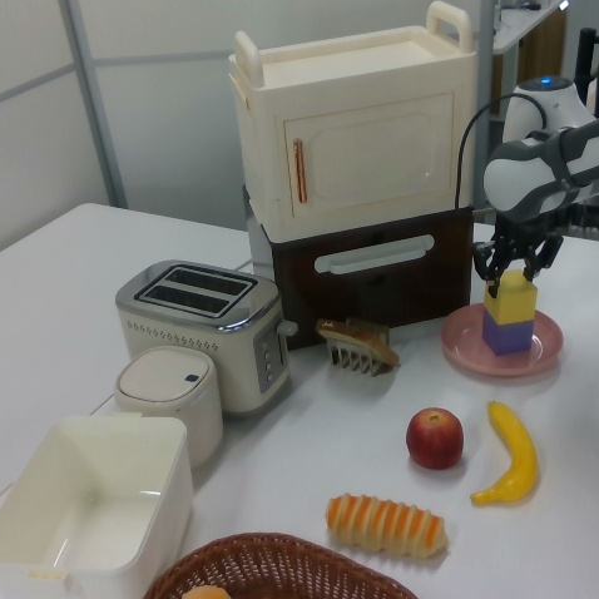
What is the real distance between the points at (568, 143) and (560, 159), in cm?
2.1
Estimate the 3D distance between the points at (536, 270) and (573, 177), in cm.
36.3
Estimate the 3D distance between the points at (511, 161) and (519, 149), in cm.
1.6
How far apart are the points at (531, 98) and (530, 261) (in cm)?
28.3
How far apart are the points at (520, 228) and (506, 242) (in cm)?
4.5
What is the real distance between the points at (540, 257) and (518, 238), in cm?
10.8
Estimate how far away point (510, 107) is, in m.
1.029
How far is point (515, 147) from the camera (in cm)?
93.3
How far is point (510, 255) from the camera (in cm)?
116.1
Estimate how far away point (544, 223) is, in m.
1.119
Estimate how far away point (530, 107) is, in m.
0.997
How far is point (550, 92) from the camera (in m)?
0.982
